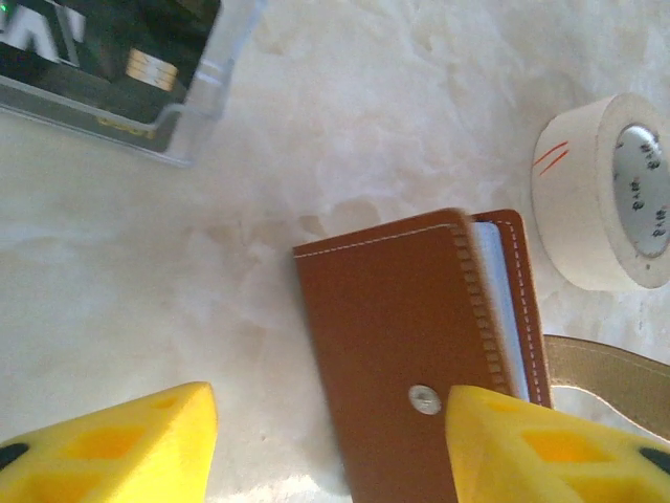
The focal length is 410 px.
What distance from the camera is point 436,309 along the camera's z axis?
10.9cm

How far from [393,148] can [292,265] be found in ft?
0.24

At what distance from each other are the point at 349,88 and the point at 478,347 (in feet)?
0.41

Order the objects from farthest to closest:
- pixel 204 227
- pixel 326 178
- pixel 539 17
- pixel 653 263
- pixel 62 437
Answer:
1. pixel 539 17
2. pixel 653 263
3. pixel 326 178
4. pixel 204 227
5. pixel 62 437

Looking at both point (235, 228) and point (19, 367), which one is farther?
point (235, 228)

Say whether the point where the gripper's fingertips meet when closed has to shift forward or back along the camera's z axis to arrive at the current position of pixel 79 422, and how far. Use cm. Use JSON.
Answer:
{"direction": "back", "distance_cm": 2.3}

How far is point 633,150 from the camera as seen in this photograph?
266 millimetres

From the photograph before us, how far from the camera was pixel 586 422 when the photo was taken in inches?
2.82

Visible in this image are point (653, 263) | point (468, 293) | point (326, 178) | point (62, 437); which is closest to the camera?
point (62, 437)

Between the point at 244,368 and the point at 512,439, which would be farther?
the point at 244,368

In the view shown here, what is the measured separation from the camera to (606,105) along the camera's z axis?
22.5 cm

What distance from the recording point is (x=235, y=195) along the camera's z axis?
0.15 m

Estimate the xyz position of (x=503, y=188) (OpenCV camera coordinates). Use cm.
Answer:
(9.8, -3.7, 22.9)

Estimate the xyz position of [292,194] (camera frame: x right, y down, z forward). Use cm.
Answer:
(-1.4, -2.3, 16.0)

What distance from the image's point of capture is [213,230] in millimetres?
143

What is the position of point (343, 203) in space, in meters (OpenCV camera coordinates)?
(0.007, -0.021, 0.172)

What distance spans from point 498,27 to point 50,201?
0.24 metres

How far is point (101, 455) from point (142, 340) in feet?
0.20

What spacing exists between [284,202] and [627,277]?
0.20m

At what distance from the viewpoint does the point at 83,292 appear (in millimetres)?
121

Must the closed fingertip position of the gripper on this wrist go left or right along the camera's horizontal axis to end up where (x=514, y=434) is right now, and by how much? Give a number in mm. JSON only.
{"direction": "right", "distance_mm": 30}

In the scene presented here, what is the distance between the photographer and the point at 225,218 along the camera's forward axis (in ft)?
0.48

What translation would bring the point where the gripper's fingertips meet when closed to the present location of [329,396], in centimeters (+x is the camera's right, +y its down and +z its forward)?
(0.0, 1.9, 6.2)

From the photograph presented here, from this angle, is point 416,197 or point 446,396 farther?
point 416,197

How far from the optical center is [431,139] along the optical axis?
202mm

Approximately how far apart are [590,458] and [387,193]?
13.5 cm

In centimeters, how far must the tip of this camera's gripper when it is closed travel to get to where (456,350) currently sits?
3.7
